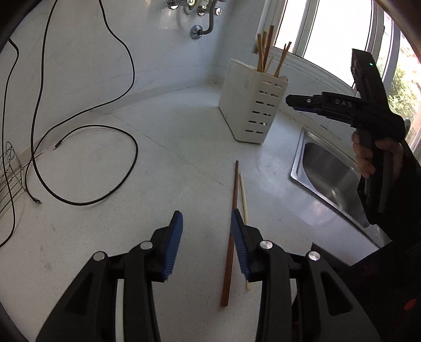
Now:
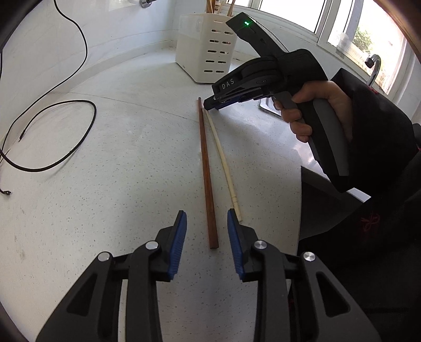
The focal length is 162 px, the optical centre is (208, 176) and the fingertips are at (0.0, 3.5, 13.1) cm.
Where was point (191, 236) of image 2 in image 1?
[208, 294]
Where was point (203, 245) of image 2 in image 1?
[216, 302]
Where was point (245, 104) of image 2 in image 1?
[278, 171]
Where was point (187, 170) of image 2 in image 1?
[215, 240]
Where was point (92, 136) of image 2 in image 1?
[132, 182]
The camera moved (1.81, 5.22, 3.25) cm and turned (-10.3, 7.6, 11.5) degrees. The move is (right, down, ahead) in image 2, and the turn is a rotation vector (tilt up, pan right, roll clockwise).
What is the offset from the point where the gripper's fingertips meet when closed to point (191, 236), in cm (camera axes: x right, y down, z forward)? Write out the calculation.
In image 1: (208, 294)
Lens distortion: too large to triangulate
Estimated depth ≈ 14.1 cm
Right of the camera ≈ -1.5 cm
Down from the camera ≈ 5.4 cm
Offset = (right, down, depth) - fingertips = (-1.5, 5.4, 14.1) - (0.0, 3.5, 13.1) = (-1.5, 1.9, 1.0) cm
Between the fingers? no
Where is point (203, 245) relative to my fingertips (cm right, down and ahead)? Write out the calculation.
In image 1: (216, 302)
Lens distortion: too large to triangulate
Estimated depth ≈ 13.7 cm
Right of the camera ≈ -0.4 cm
Down from the camera ≈ 6.2 cm
Offset = (right, down, depth) - fingertips = (-0.4, 6.2, 13.7) - (0.0, 3.5, 13.1) = (-0.4, 2.7, 0.6) cm
Between the fingers? no
